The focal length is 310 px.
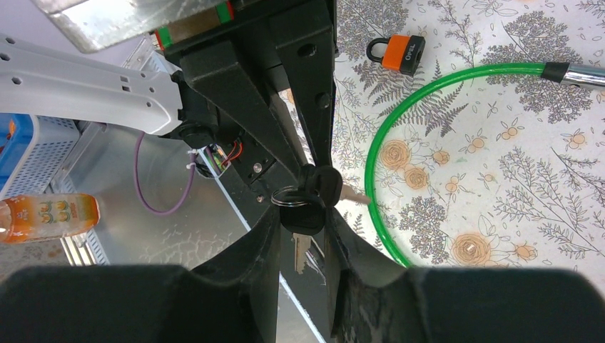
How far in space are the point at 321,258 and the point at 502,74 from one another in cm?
32.8

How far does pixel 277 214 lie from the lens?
131 millimetres

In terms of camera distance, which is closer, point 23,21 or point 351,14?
point 351,14

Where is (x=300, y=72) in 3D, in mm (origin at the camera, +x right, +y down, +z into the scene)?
(-2, -42, 125)

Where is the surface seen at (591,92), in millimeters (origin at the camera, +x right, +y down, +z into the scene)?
(302, -87, 323)

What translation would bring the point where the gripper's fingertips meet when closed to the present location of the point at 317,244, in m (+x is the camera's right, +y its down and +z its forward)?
(0.019, 0.082, 0.300)

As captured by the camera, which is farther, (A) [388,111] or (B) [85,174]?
(B) [85,174]

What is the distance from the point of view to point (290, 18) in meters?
0.108

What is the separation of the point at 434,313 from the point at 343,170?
40.7cm

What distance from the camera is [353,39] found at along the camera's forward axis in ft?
1.428

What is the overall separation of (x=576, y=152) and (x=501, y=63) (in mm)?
127

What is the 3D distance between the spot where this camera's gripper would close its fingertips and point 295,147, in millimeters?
43

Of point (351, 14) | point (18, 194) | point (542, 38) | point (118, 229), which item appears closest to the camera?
point (542, 38)

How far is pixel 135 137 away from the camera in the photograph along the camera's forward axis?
2.047ft

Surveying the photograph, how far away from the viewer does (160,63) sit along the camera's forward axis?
60.1 centimetres

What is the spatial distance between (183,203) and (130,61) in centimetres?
33.2

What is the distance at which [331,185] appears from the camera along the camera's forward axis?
169mm

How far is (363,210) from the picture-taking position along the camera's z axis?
1.386ft

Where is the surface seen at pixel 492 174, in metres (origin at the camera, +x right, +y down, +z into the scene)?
(0.219, 0.000, 0.359)

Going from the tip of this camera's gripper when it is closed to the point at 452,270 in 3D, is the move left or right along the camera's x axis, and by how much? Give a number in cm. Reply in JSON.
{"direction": "right", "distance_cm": 1.7}

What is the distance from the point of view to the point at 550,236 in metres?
0.334

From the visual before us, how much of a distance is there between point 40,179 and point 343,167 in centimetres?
72.3

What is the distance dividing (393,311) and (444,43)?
1.376 ft

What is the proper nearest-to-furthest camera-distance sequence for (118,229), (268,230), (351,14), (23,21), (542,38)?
1. (268,230)
2. (542,38)
3. (351,14)
4. (23,21)
5. (118,229)

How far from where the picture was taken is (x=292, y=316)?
0.462 meters

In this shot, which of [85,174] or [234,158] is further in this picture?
[85,174]

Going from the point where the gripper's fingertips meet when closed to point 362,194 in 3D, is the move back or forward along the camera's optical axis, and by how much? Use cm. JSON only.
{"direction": "forward", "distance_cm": 25.0}
